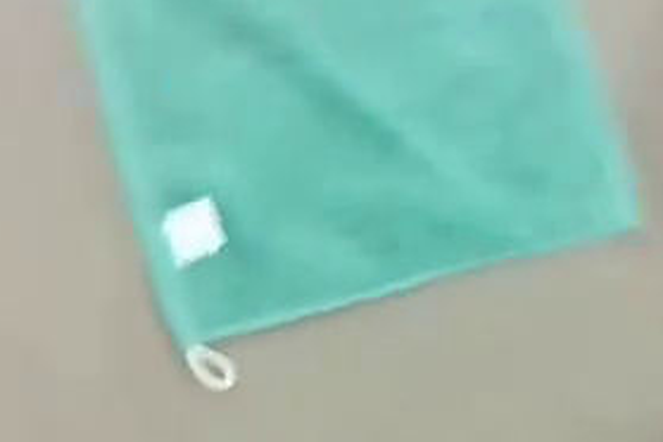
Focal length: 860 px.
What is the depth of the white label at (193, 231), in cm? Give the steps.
Actual size ~ 3.6 cm
Edges: (183, 204), (204, 257)
Size in the image = sqrt((204 - 183)**2 + (257 - 204)**2) = 57 px
Depth = focal length * actual size / size in the image = 860 * 3.6 / 57 = 54.3 cm
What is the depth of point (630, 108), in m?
0.621
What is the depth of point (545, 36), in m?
0.604
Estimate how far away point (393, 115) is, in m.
0.569
